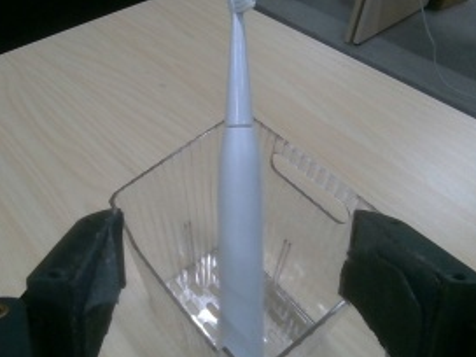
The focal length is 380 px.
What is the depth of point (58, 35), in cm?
49.3
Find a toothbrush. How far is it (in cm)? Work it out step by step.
Position in the image: (238, 216)
Opposite edges: (219, 182), (259, 181)
Span in the image = sqrt((259 - 219)^2 + (182 - 181)^2) = 40 px
Actual span ≈ 2.1 cm
Distance from the camera = focal length * actual span / span in the image = 380 * 2.1 / 40 = 19.9 cm
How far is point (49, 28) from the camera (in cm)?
58.8
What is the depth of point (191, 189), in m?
0.226
